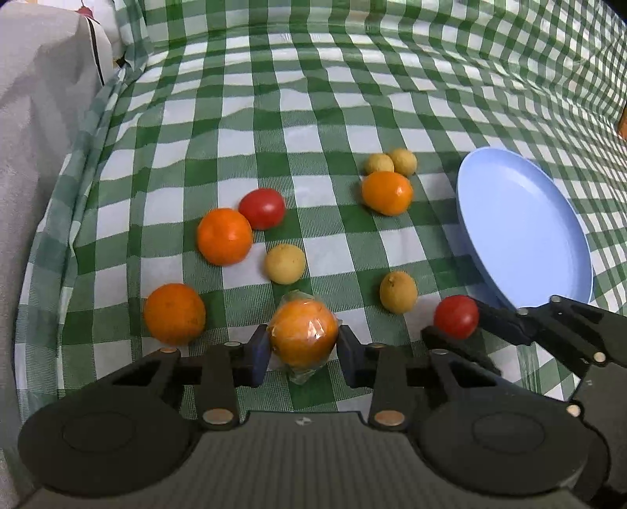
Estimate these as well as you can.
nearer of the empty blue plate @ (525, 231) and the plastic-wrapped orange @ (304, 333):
plastic-wrapped orange
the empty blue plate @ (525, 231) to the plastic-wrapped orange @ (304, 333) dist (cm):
25.6
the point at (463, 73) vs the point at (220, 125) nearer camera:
point at (220, 125)
